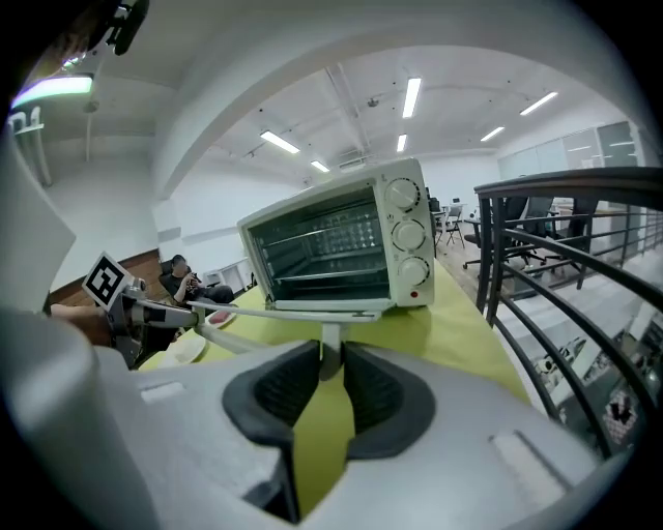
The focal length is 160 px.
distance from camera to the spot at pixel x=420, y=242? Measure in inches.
about 9 inches
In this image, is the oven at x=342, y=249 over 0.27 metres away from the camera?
yep
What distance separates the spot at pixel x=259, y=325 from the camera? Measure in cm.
about 38 centimetres
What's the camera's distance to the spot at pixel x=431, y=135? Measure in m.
about 3.94 metres
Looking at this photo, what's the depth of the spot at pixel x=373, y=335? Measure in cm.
about 26 centimetres
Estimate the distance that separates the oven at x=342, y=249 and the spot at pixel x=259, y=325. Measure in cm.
about 36 centimetres
